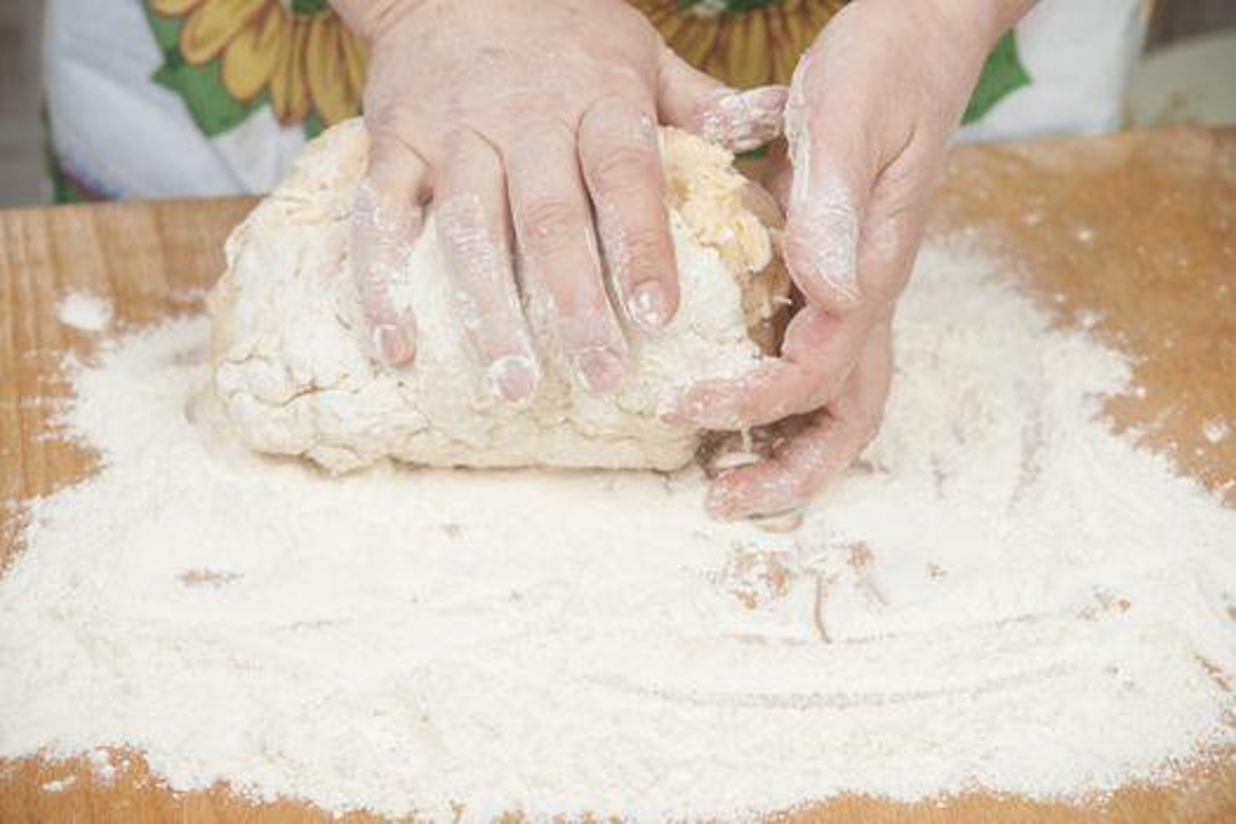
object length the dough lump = 17.5 cm
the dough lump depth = 71.6 cm
